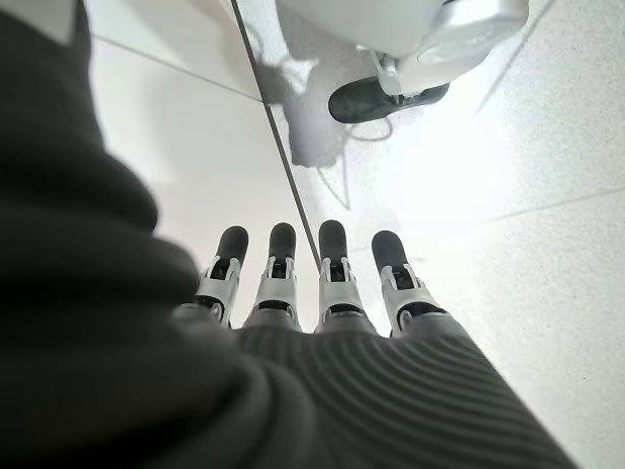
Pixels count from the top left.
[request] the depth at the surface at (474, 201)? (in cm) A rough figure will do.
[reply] 53 cm
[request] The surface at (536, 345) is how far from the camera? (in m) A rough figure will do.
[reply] 0.56 m
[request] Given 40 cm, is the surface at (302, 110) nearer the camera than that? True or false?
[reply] False
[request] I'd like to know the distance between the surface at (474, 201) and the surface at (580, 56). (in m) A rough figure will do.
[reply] 0.23 m
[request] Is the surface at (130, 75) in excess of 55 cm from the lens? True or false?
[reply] False
